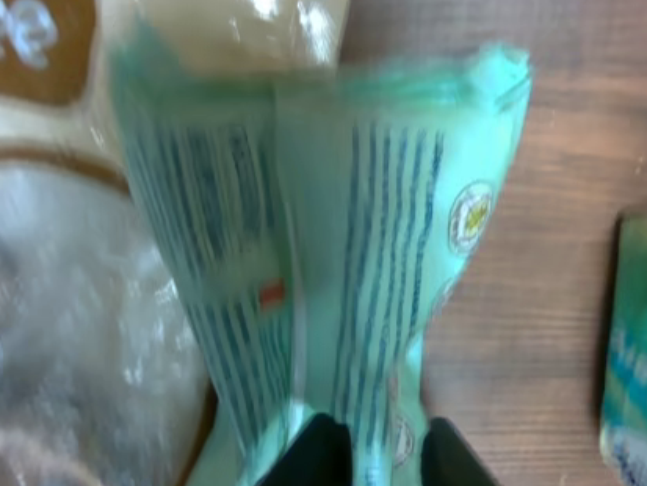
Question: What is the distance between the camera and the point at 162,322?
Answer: 4.5 inches

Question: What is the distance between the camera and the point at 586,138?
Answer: 4.5 inches

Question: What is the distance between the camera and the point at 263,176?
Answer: 3.3 inches

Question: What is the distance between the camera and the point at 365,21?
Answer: 4.3 inches

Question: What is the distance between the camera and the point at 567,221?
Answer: 4.8 inches

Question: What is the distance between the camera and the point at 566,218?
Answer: 4.8 inches

